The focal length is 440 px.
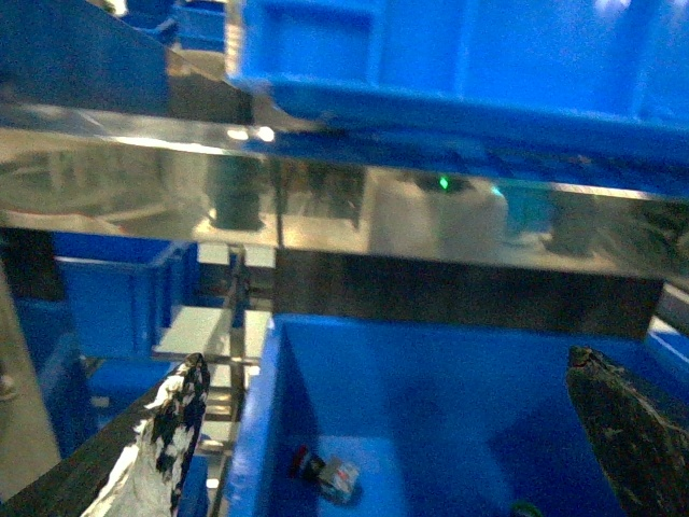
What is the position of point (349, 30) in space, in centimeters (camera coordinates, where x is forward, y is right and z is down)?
(13.4, -0.1, -7.3)

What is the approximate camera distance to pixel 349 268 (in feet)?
1.647

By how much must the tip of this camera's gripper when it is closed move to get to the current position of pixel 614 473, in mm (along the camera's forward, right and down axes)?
(-13, 44, 19)

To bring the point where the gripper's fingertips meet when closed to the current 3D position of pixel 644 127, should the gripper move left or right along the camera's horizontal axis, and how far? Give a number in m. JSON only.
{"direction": "right", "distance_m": 0.092}

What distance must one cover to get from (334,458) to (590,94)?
1.476 feet

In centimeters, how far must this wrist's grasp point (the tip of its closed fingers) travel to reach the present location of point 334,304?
41.6

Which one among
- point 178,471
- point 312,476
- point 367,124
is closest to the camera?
point 178,471

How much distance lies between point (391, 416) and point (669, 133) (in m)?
0.472

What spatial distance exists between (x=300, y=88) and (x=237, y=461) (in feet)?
0.865

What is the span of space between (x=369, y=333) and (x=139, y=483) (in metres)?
0.443

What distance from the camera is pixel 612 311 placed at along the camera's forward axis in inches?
21.56

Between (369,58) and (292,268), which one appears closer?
(369,58)

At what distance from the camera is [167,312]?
2.578ft

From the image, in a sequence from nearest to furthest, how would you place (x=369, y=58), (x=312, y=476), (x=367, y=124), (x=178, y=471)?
(x=178, y=471) < (x=369, y=58) < (x=367, y=124) < (x=312, y=476)

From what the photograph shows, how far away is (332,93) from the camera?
13.9 centimetres

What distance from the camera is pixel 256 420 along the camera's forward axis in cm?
34.2

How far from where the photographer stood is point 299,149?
163mm

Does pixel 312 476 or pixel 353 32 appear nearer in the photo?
pixel 353 32

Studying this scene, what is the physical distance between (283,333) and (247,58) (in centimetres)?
38.3

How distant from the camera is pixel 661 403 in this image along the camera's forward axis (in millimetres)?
76

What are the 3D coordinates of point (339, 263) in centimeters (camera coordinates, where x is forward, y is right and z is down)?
(49.9, -1.6, -0.4)

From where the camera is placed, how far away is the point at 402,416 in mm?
557

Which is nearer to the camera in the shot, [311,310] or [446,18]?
[446,18]

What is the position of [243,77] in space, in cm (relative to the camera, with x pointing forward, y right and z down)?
(13.7, -3.5, -6.0)

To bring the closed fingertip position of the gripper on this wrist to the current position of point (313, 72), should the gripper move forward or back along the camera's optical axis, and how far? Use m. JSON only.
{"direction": "forward", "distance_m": 0.039}

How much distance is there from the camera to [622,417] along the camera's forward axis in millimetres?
84
